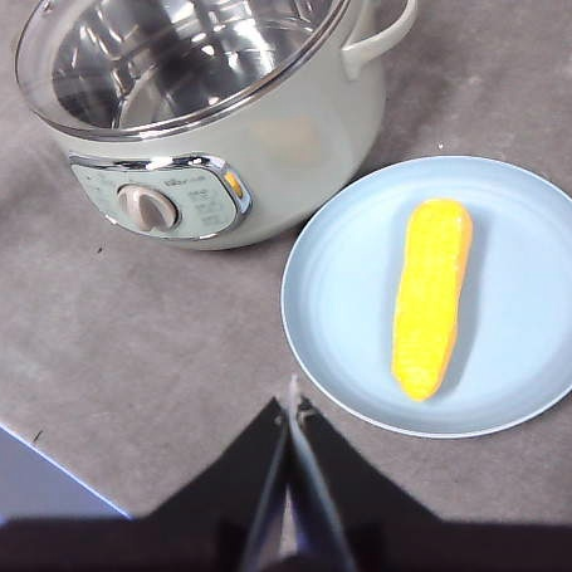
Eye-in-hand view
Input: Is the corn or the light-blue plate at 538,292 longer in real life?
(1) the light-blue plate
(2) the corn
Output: 1
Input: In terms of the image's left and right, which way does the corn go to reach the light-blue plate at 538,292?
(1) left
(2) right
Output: 2
